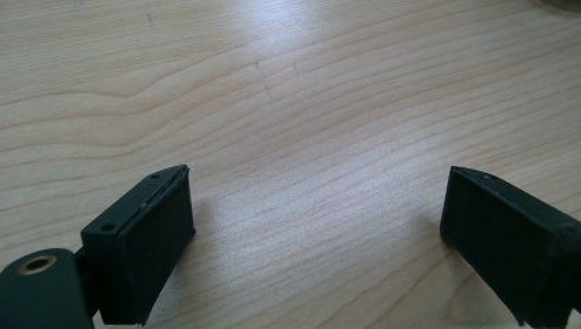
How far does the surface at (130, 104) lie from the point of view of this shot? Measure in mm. Around 125 millimetres.
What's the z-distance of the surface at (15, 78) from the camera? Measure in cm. It's about 13.1 centimetres away.
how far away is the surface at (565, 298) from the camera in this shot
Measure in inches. Around 2.2 inches.
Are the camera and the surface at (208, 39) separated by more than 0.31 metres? No.
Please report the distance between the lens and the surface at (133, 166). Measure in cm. Depth: 11.2 centimetres.
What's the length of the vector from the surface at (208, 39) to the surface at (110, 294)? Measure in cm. Roughly 12.1 centimetres.
